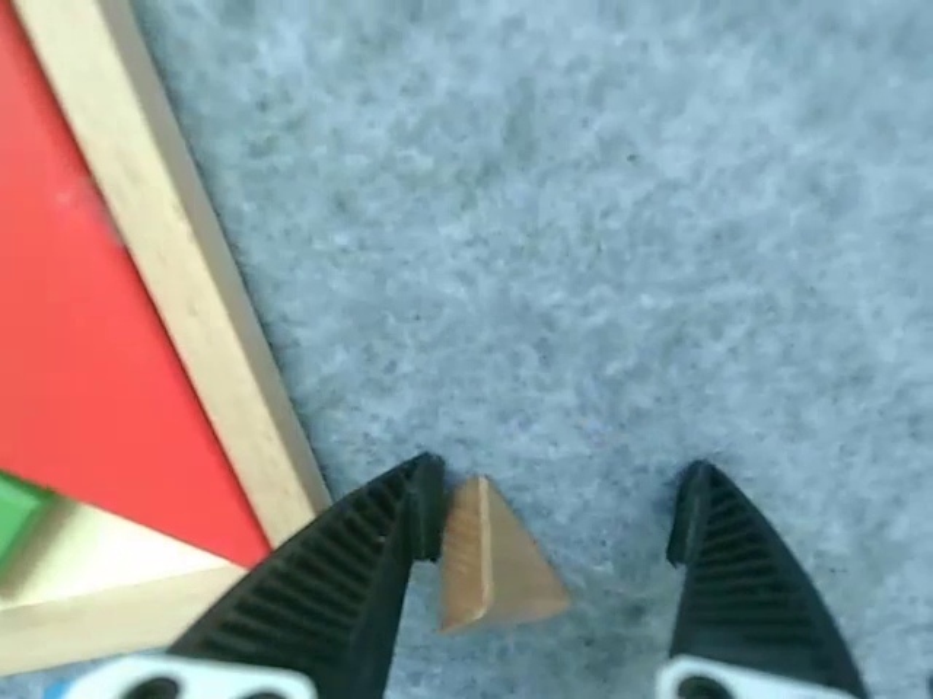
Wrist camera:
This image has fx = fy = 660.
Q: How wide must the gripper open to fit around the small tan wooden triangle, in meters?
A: 0.019 m
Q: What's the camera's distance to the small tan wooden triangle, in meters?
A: 0.104 m
